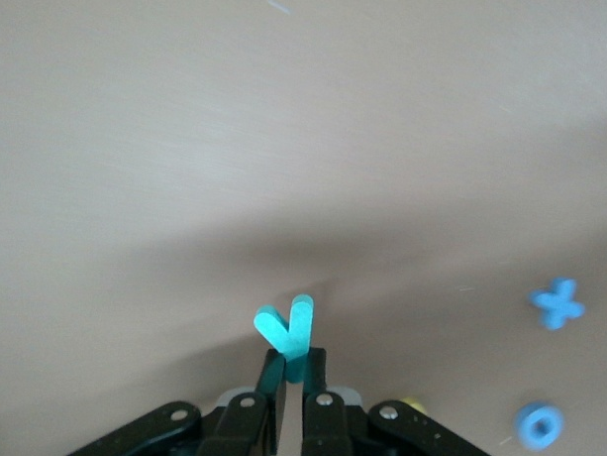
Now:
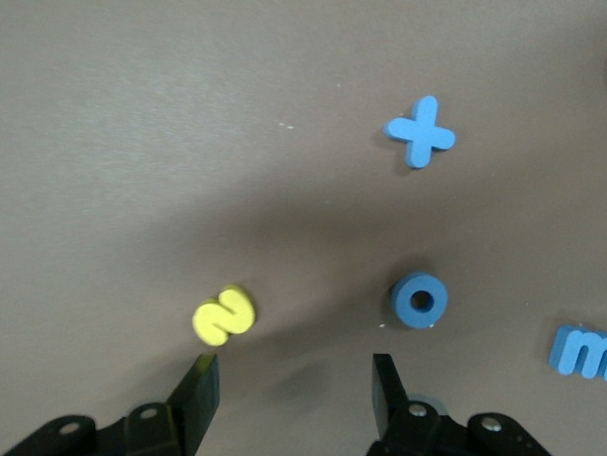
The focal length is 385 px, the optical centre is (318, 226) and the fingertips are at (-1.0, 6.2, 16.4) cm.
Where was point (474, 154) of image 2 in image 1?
[595, 321]
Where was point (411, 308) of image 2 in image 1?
[532, 432]
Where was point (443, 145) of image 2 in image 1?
[575, 314]
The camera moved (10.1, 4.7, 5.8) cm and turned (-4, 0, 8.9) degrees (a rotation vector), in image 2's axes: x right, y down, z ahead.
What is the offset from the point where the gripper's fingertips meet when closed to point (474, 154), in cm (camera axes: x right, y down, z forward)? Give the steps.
Match in image 1: (595, 321)
Lens distortion: small
Without the rotation = (595, 321) rotated by (4, 0, -8.9) degrees = (601, 250)
Parallax in x = 601 − 474 = 127 px
Pixels from centre = 601 − 318 = 283 px
Depth = (focal length × move right − pixels from centre × move ahead) / parallax = (385 × 10.1 − 283 × 5.8) / 127 = (3888.5 − 1641.4) / 127 = 2247.1 / 127 = 17.7 cm
Right of the camera = (x − centre x) × depth / focal length = (474 − 318) × 17.7 / 385 = 7.2 cm
Down from the camera = (y − centre y) × depth / focal length = (154 − 226) × 17.7 / 385 = -3.3 cm
Offset = (right, down, depth) − fingertips = (7.2, -3.3, 17.7) − (-1.0, 6.2, 16.4) = (8.2, -9.5, 1.3) cm
Would closing now pinch that exact spot? no
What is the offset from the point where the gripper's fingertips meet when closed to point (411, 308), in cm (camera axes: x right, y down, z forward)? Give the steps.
Match in image 1: (532, 432)
Lens distortion: small
Without the rotation = (532, 432) rotated by (4, 0, -8.9) degrees = (552, 365)
Parallax in x = 552 − 411 = 141 px
Pixels from centre = 552 − 318 = 234 px
Depth = (focal length × move right − pixels from centre × move ahead) / parallax = (385 × 10.1 − 234 × 5.8) / 141 = (3888.5 − 1357.2) / 141 = 2531.3 / 141 = 18.0 cm
Right of the camera = (x − centre x) × depth / focal length = (411 − 318) × 18.0 / 385 = 4.3 cm
Down from the camera = (y − centre y) × depth / focal length = (308 − 226) × 18.0 / 385 = 3.8 cm
Offset = (right, down, depth) − fingertips = (4.3, 3.8, 18.0) − (-1.0, 6.2, 16.4) = (5.3, -2.4, 1.6) cm
Would closing now pinch that exact spot? no
